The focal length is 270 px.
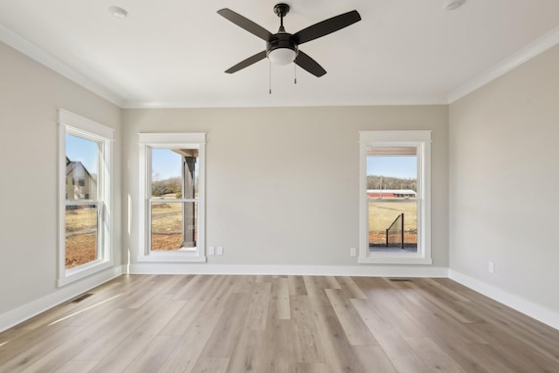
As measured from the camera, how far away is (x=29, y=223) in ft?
8.52

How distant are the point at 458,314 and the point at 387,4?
10.1 ft

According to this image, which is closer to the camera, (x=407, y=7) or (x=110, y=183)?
(x=407, y=7)

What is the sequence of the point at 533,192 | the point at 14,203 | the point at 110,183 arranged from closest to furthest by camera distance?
1. the point at 14,203
2. the point at 533,192
3. the point at 110,183

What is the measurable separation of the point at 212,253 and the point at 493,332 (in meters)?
3.47

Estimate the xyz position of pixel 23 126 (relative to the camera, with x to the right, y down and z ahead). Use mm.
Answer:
(-2558, -598, 2556)

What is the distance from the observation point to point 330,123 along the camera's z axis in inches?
170

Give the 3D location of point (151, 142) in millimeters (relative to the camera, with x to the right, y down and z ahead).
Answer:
(-2089, -715, 4254)

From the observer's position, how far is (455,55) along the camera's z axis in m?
3.03

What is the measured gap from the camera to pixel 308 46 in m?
2.73

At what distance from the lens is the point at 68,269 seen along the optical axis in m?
3.22

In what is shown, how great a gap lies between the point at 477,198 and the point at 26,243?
530 centimetres

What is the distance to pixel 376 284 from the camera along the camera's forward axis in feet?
12.7

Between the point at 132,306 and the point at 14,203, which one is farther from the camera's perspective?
the point at 132,306

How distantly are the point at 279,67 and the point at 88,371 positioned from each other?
3.32 m

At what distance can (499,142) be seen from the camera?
10.9 feet

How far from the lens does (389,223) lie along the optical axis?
445cm

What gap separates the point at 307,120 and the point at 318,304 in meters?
2.70

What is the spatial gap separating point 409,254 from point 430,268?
34cm

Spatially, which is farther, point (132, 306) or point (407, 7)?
point (132, 306)

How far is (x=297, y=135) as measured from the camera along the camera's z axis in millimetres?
4306

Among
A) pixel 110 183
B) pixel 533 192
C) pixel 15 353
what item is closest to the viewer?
pixel 15 353

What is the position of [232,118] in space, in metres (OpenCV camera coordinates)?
(-0.77, -1.09, 4.31)
